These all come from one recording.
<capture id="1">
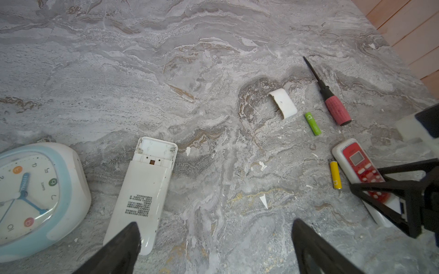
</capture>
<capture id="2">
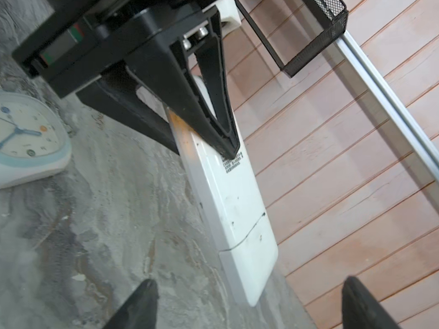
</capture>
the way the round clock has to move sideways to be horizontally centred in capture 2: right.
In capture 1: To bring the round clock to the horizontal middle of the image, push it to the right.
